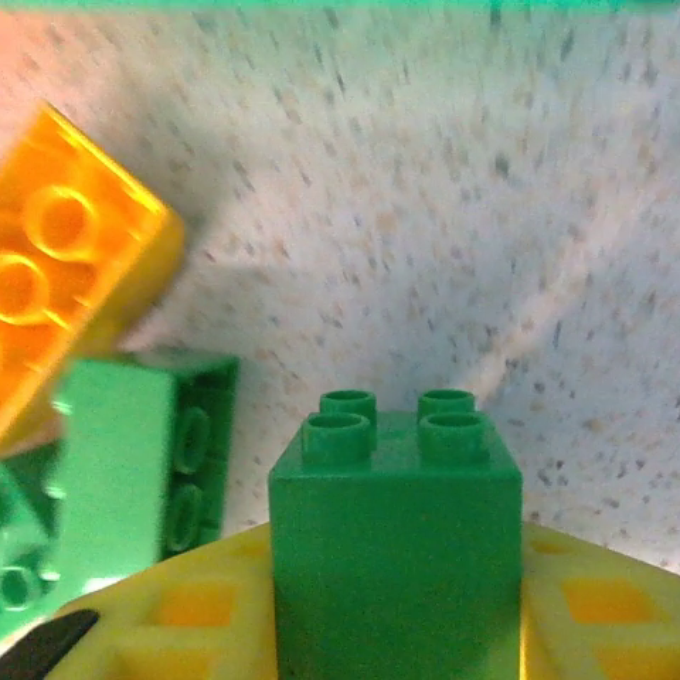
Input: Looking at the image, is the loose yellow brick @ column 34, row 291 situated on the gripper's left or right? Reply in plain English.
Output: With the gripper as reference, the loose yellow brick @ column 34, row 291 sits to the left.
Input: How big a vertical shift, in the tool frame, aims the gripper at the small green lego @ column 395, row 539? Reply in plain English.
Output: The up/down offset of the small green lego @ column 395, row 539 from the tool axis, in the gripper's own frame, is 1.9 centimeters up.
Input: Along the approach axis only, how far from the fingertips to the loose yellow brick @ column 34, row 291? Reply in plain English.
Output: The along-axis distance from the fingertips to the loose yellow brick @ column 34, row 291 works out to 3.3 centimeters.
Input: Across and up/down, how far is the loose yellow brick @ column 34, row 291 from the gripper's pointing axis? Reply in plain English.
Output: To center the loose yellow brick @ column 34, row 291 on the tool axis, the gripper moves 7.1 centimeters left and 3.4 centimeters up.
